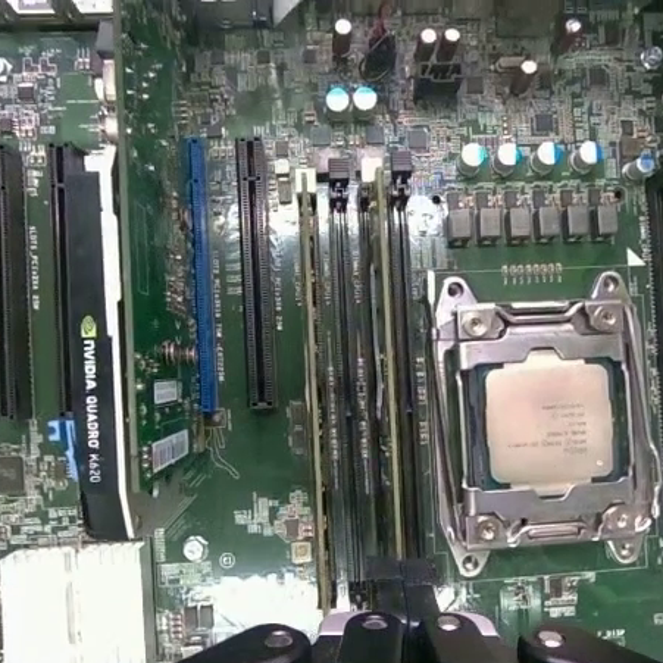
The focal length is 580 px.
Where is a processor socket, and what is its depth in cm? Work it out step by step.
Location: (547, 459)
Edge pixels: (433, 426), (647, 411)
Span in pixels = √((647 − 433)² + (426 − 411)²) = 215 px
Physical span ≈ 7.5 cm
Distance = focal length × physical span / span in pixels = 580 × 7.5 / 215 = 20.2 cm
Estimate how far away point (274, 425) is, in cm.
19.7
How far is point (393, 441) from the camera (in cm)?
19.8
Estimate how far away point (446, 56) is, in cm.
20.0
